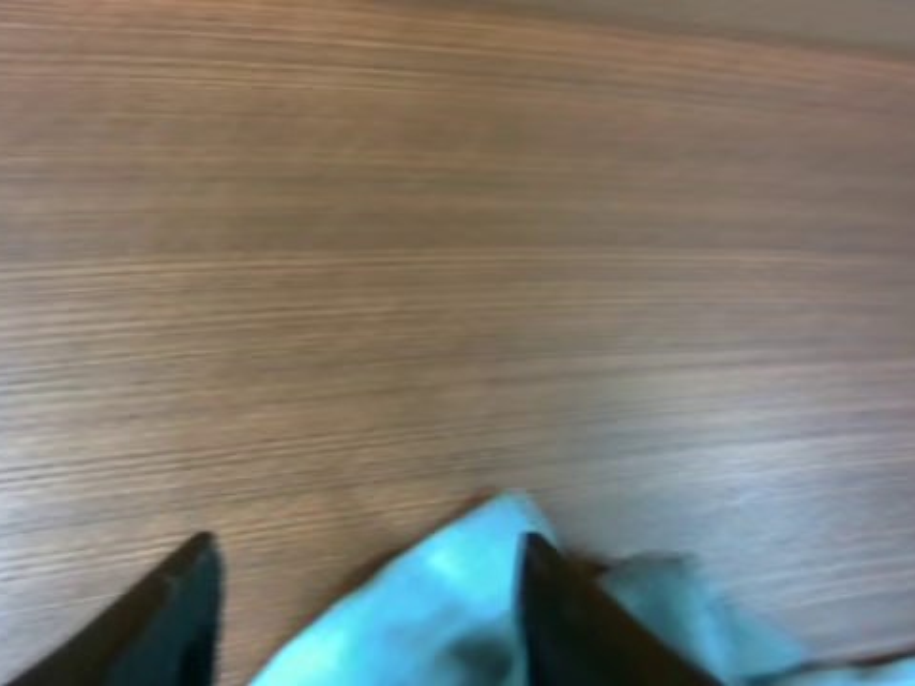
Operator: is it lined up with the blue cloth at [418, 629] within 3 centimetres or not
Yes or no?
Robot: no
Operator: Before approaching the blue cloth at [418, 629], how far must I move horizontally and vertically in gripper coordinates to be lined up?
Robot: right: 1.2 centimetres, then down: 6.9 centimetres
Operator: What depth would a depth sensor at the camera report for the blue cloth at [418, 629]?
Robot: approximately 16.5 centimetres
